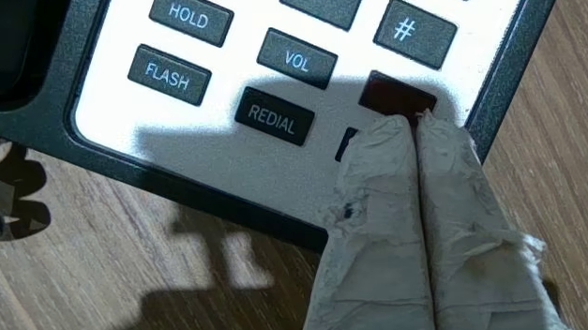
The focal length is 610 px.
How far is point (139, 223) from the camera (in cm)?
15.1
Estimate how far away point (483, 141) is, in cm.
12.8
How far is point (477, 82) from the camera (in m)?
0.12
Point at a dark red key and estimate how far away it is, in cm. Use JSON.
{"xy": [397, 93], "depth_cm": 12.3}
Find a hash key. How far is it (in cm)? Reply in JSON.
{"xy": [415, 32], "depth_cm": 12.1}
